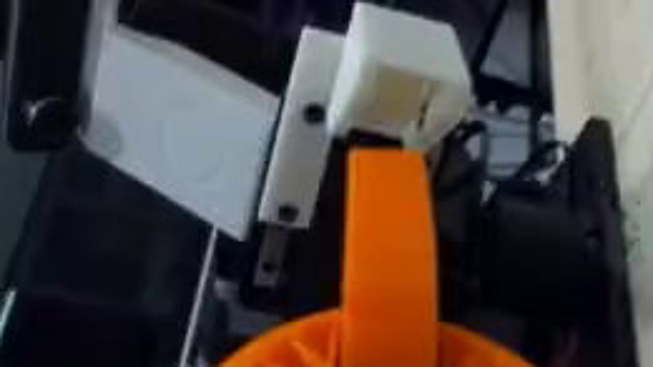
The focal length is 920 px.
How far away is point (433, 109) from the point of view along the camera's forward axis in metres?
0.27

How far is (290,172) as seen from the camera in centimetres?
32.6

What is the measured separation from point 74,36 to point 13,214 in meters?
2.94

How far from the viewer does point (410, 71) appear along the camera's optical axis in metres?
0.26

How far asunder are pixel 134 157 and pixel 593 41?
13.69 inches

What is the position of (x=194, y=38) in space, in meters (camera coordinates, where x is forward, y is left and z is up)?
(0.391, 0.054, 0.059)

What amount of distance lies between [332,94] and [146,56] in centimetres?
9.7

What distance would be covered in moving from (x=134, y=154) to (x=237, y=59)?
0.06 metres

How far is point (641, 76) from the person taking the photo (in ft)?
1.67

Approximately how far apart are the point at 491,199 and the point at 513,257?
41 millimetres

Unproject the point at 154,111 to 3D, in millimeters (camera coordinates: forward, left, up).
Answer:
(371, 67, 28)

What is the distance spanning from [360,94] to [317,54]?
4.0 centimetres

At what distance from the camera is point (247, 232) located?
14.15 inches

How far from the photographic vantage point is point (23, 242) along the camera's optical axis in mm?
3107

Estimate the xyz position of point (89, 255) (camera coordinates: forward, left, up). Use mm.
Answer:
(3152, 802, -247)

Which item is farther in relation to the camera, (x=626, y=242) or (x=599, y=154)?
(x=599, y=154)

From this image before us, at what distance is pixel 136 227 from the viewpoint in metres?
3.23

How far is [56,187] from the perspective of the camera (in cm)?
320.1

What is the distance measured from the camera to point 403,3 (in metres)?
1.21
